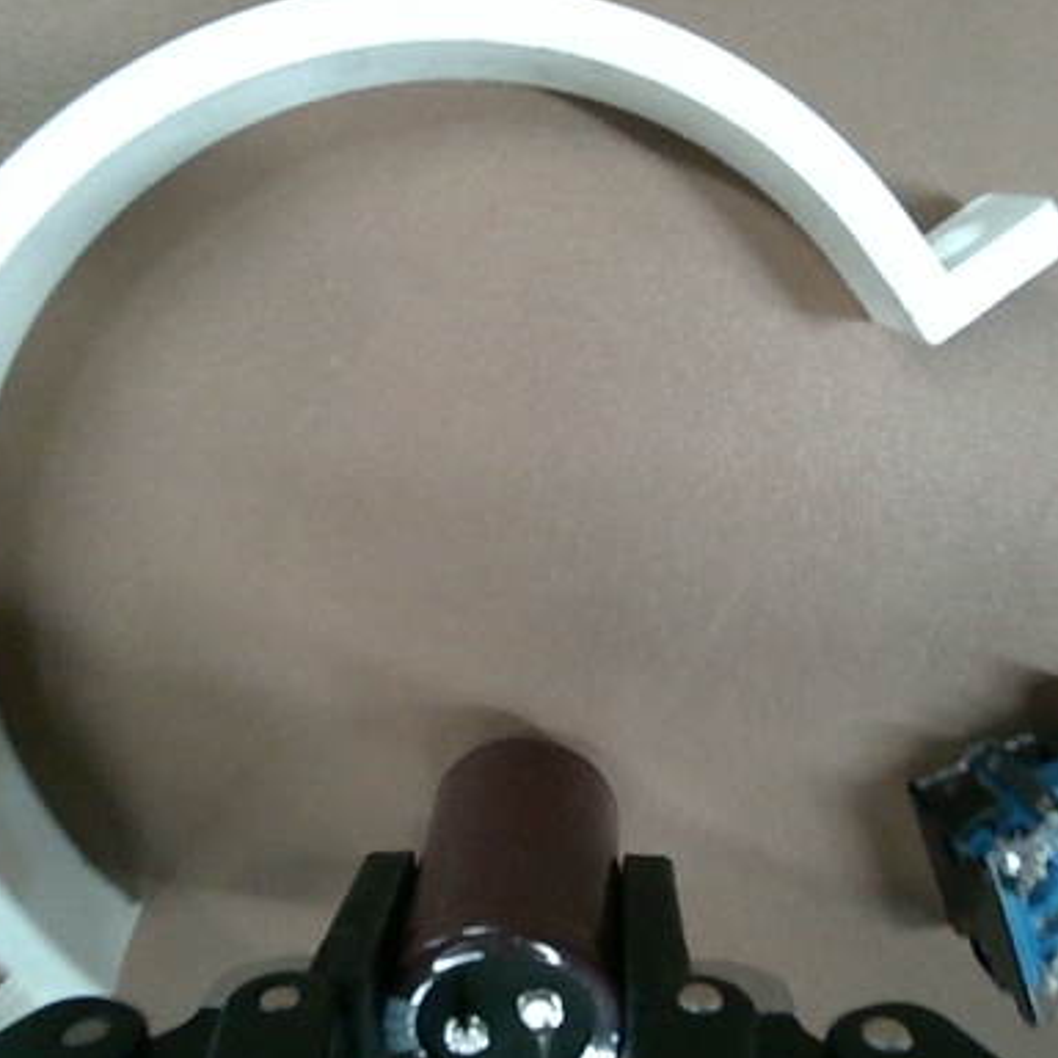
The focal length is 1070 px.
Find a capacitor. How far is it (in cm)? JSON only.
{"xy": [502, 1018], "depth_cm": 13.0}
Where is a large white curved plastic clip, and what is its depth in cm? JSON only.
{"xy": [50, 921], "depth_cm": 14.5}
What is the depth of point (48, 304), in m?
0.147
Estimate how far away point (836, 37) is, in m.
0.159
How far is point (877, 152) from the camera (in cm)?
16.3
